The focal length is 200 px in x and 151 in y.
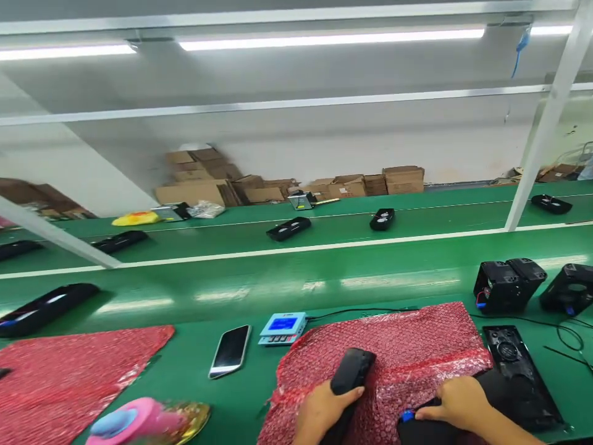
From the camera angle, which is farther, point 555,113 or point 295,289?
point 295,289

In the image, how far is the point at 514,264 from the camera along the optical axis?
334mm

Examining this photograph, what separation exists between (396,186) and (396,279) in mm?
2700

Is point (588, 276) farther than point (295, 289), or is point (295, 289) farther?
point (295, 289)

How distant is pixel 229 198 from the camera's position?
463.8 centimetres

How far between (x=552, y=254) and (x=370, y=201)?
55.62 inches

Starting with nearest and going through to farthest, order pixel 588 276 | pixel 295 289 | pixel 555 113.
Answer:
pixel 588 276
pixel 555 113
pixel 295 289

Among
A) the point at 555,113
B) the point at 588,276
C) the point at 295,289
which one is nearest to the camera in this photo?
the point at 588,276

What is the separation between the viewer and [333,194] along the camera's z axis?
3664mm

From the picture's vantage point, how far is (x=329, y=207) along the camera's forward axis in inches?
67.48

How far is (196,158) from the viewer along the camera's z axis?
16.028 feet

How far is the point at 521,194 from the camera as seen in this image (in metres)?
0.515

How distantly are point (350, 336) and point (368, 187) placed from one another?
130.53 inches

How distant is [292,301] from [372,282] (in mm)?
305

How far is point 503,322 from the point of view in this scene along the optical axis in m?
0.385

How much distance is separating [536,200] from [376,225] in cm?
110.3

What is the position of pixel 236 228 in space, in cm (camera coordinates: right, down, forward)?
(-34.7, 5.1, 173.3)

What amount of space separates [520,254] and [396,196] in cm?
115.9

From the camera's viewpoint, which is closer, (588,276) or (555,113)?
(588,276)

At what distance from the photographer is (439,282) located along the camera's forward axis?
0.609 meters

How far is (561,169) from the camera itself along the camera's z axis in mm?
1868

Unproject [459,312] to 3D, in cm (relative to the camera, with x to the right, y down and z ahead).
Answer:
(45.2, 38.6, 47.2)

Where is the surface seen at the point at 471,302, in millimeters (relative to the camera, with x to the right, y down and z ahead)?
(512, 365, 475)
